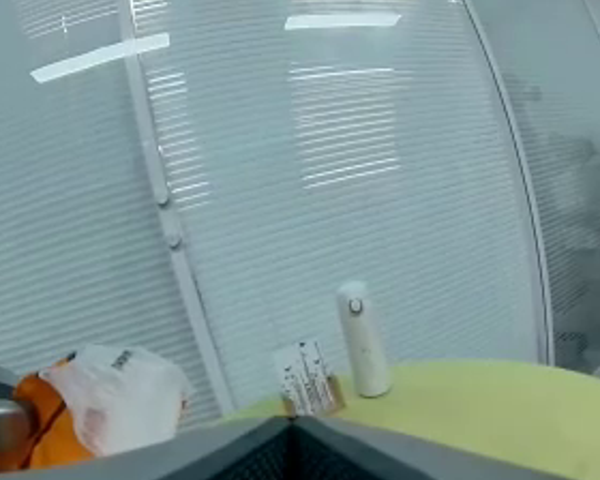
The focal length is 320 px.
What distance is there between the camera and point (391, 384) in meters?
0.53

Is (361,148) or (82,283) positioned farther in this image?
(361,148)

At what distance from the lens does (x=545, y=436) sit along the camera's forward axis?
29.9 centimetres

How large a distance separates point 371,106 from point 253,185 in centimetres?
36.5

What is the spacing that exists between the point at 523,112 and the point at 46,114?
53.05 inches

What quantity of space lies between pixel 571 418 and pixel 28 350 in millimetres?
962

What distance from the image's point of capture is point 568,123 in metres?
0.99

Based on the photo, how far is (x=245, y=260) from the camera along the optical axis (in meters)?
0.68

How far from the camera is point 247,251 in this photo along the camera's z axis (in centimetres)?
68.5

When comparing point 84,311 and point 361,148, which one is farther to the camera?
point 361,148

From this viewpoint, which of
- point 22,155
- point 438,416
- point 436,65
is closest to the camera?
point 438,416

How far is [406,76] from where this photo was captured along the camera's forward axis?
2.653ft

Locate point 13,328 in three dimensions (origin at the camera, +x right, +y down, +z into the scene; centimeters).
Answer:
(-61.6, 18.5, 54.1)

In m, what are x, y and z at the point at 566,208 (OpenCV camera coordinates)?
(0.948, -0.120, 0.962)

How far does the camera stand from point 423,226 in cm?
80.3

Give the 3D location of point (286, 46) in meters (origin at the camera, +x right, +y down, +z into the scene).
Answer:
(-0.033, -0.473, 0.725)

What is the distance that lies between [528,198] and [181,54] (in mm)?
1063

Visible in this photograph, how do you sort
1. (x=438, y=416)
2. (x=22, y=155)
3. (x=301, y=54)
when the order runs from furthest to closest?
(x=301, y=54) → (x=22, y=155) → (x=438, y=416)

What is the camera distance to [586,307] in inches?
39.21

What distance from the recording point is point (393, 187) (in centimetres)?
78.3

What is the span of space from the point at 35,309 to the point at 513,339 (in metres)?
1.29

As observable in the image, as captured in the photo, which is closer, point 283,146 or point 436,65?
point 283,146

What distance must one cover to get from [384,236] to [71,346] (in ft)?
2.47
